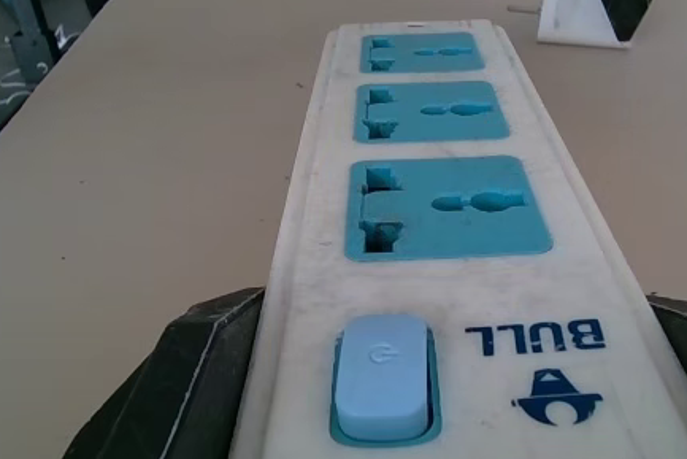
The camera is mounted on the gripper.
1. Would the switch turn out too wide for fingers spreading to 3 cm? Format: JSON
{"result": false}
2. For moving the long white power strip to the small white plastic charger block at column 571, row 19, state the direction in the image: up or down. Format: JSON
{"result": "up"}
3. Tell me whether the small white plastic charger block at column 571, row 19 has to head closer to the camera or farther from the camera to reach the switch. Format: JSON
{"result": "closer"}
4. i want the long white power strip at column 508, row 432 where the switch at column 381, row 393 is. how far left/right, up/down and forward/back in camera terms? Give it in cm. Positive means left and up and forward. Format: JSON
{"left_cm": 1.4, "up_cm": 0.4, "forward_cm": 0.0}
